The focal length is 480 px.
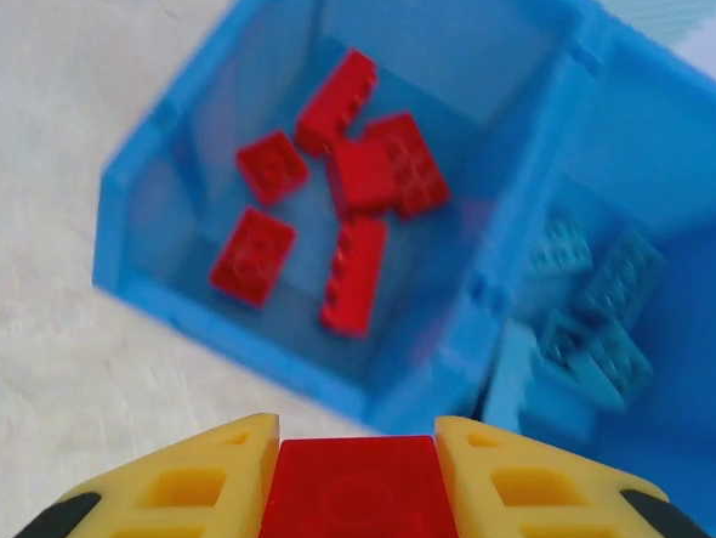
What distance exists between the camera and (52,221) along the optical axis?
266 millimetres

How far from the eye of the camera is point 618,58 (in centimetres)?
24.9

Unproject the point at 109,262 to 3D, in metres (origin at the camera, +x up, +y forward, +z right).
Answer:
(0.003, 0.200, -0.105)

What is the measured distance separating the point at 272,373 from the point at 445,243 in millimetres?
114

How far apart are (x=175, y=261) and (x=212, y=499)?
0.217m

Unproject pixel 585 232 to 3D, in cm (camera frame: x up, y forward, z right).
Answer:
(2.6, 33.9, 16.2)

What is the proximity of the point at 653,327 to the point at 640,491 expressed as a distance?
284 millimetres

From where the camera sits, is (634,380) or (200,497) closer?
(200,497)

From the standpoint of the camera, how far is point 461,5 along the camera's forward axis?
0.262 metres

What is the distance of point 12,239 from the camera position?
0.260m

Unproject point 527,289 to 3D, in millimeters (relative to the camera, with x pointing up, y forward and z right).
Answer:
(-14, 318, 113)

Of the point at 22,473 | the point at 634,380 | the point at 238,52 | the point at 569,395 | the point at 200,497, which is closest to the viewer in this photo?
the point at 200,497

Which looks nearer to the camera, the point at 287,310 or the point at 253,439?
the point at 253,439

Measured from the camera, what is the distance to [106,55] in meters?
0.294

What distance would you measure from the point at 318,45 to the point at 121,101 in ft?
0.428

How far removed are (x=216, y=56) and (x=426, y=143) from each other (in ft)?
0.563

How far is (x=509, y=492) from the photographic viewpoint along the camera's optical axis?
0.071 metres

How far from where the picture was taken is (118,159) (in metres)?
0.171

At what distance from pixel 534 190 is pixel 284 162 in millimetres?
143

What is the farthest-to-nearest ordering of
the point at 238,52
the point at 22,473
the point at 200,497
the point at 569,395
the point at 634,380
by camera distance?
the point at 569,395
the point at 634,380
the point at 22,473
the point at 238,52
the point at 200,497

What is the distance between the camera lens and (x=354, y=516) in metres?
0.073

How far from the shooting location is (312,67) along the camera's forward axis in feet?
1.036

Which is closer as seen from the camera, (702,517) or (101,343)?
(702,517)
